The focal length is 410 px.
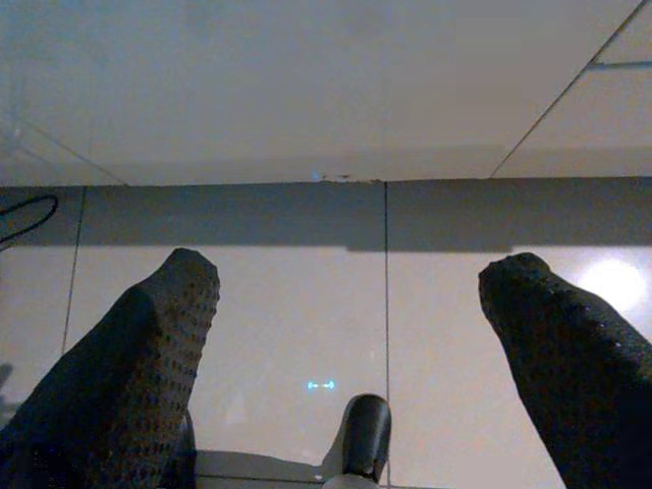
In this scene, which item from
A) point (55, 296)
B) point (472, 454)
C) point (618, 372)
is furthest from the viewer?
point (55, 296)

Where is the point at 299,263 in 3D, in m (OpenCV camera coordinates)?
(-0.043, 0.042, 0.716)

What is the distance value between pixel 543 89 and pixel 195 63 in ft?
1.046

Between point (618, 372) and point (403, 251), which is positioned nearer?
point (618, 372)

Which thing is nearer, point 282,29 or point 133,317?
point 133,317

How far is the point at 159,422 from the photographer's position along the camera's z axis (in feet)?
0.235

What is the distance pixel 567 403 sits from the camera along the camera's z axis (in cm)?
7.1

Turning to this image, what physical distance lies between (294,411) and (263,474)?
11.1cm

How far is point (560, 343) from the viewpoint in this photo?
0.237 feet

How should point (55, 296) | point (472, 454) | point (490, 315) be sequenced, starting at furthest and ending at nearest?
1. point (55, 296)
2. point (472, 454)
3. point (490, 315)

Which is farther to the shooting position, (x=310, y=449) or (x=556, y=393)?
(x=310, y=449)

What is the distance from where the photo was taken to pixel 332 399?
66.5 centimetres

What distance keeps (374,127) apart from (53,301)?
0.681 metres

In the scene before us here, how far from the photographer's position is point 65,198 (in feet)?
2.620

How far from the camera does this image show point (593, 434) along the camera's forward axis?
0.213 ft

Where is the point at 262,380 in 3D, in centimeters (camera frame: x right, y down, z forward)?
(-10.3, 23.7, 68.6)

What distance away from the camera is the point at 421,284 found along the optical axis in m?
0.685

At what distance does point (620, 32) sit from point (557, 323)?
13.51 inches

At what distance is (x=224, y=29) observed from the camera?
0.309 metres

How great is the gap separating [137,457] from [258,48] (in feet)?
1.073

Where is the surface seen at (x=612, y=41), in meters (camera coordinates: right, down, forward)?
(0.227, -0.155, 0.317)

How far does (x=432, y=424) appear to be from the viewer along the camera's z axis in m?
0.639

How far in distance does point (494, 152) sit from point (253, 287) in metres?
0.442
